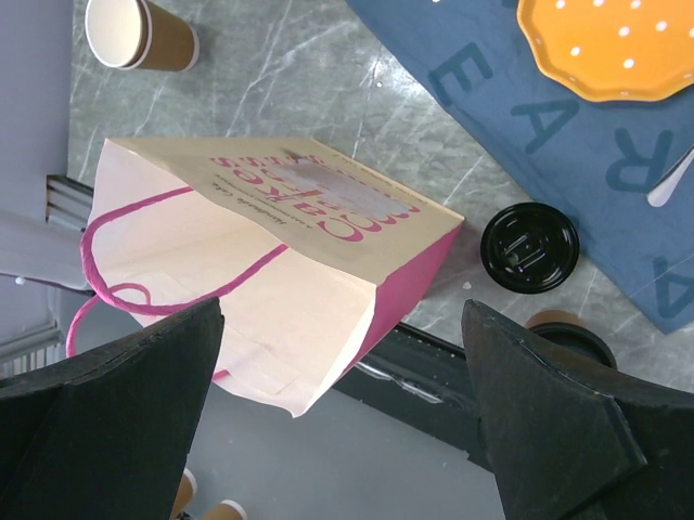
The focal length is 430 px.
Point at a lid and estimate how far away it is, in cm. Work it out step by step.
Position in the image: (531, 248)
Opposite edges: (530, 203), (530, 293)
Size in the image = 293 − 203 = 90 px
Physical size ≈ 8.8 cm
Depth = focal length × physical size / size in the image = 430 × 8.8 / 90 = 42.0 cm
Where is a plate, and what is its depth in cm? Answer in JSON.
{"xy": [608, 49], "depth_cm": 37.4}
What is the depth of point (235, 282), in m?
0.360
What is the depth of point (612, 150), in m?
0.395
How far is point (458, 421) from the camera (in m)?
0.510
